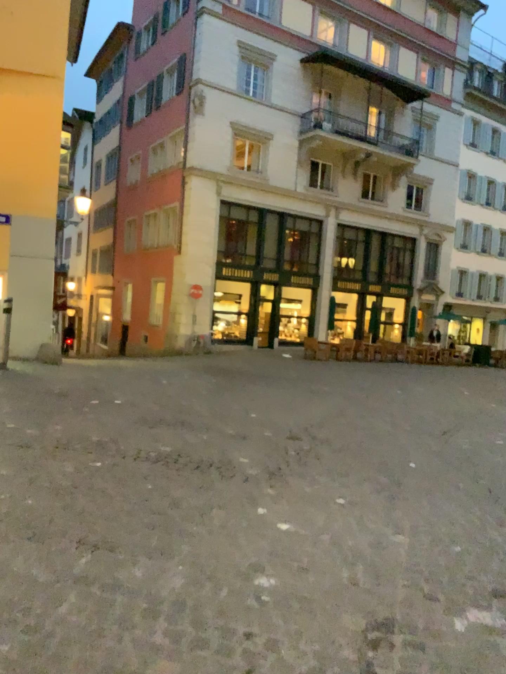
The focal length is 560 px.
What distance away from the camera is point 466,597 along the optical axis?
2.64 metres

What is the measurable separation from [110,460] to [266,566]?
1.95m

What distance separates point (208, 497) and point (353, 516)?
37.7 inches

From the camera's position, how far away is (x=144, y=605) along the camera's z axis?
2.40 m

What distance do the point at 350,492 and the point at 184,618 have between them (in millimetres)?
2032

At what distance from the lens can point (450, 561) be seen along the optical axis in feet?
9.96

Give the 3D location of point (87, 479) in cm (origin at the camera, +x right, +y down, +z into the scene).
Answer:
(-115, 104, 391)

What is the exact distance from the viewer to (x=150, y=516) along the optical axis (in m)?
3.36

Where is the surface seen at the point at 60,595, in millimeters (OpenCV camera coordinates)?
(-822, 1141, 2418)

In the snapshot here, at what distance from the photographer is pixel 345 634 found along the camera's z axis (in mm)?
2305

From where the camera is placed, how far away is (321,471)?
455cm

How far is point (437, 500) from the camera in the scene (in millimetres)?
4012

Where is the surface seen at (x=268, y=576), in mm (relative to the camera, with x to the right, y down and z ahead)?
(82, 1204, 2742)

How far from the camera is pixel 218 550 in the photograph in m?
2.98

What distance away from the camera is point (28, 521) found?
3131mm
